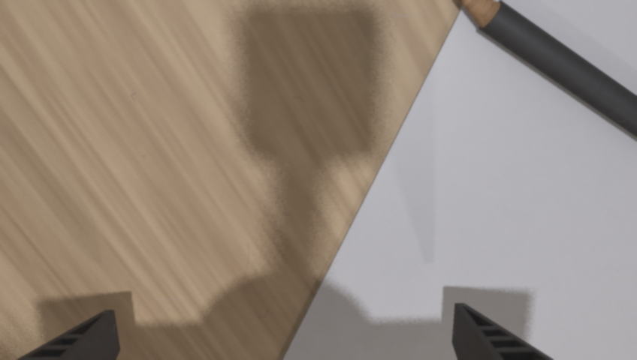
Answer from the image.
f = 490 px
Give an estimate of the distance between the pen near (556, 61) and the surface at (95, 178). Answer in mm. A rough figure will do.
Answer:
139 millimetres
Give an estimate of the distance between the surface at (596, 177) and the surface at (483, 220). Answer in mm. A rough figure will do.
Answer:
37 millimetres
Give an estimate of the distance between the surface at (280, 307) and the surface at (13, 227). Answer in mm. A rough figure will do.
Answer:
89 millimetres
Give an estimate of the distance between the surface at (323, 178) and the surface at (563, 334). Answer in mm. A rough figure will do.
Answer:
99 millimetres
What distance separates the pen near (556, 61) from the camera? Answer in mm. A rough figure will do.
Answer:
135 millimetres
